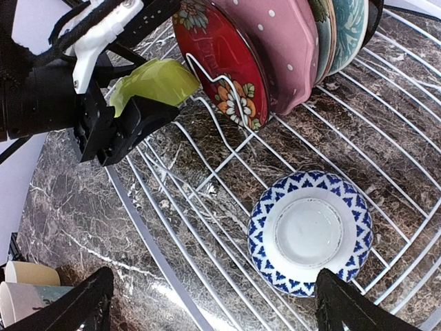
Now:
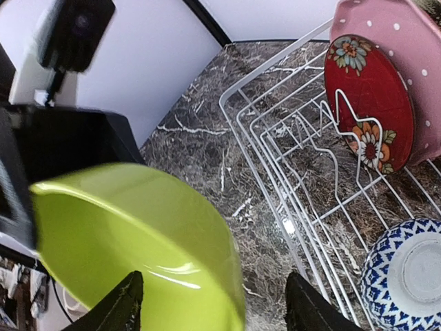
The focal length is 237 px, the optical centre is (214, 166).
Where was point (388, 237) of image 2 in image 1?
[260, 200]
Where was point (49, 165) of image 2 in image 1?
out of view
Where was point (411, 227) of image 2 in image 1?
[282, 186]
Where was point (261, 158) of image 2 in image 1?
hidden
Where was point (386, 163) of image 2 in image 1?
[254, 118]
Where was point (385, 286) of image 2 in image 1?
[264, 255]
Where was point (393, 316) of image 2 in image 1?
[284, 284]
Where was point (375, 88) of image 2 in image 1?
[221, 43]
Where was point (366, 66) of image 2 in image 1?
[208, 23]
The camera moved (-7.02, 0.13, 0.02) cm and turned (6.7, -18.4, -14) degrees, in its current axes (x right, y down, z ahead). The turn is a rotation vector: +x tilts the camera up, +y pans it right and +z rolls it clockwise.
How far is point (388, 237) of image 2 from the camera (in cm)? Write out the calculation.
Match in image 1: (260, 200)
Lens distortion: too large to triangulate
Depth by eye ≈ 16.2 cm
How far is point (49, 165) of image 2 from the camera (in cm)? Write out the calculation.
Match in image 1: out of view, so can't triangulate
Depth by eye ≈ 13.0 cm
